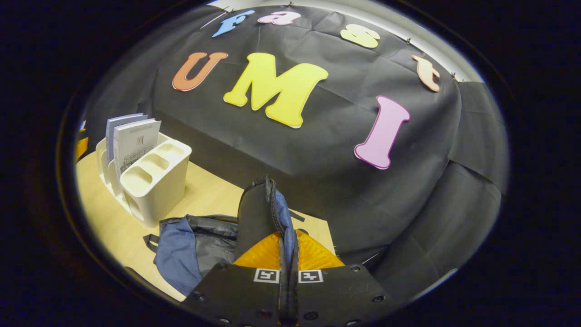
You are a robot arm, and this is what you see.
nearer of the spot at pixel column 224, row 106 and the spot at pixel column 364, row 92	spot at pixel column 364, row 92
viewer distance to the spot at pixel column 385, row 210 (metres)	0.542
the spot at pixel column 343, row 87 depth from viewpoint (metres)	0.437
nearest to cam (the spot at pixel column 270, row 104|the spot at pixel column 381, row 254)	spot at pixel column 270, row 104
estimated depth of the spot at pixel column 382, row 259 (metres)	0.563
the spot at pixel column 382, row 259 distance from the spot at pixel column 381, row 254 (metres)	0.038
